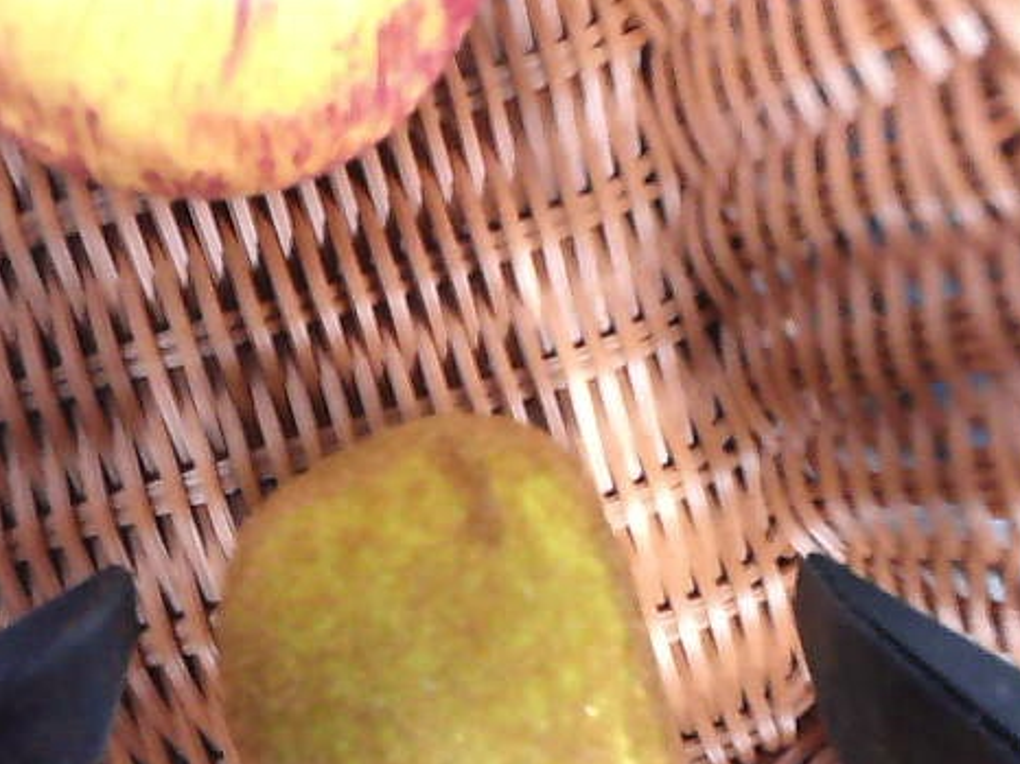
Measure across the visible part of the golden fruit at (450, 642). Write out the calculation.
True span: about 5.1 cm
Edge pixels: (219, 642), (648, 642)
Span in pixels = 648 - 219 = 429 px
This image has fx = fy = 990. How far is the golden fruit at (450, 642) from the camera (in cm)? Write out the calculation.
Distance from the camera = focal length * true span / span in pixels = 990 * 5.1 / 429 = 11.8 cm
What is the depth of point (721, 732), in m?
0.16
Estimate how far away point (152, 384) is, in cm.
15.1
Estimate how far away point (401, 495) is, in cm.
11.4
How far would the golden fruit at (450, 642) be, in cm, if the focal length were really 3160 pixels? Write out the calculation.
Distance from the camera = focal length * true span / span in pixels = 3160 * 5.1 / 429 = 37.6 cm
